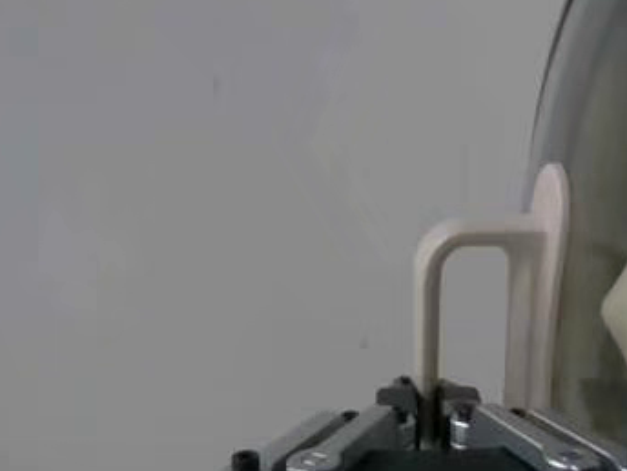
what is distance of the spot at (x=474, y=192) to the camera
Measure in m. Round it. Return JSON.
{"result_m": 0.51}
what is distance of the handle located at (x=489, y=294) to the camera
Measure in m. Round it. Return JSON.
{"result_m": 0.52}
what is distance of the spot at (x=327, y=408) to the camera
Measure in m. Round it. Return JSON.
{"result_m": 0.55}
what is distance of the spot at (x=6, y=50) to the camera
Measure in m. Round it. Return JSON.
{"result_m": 0.55}
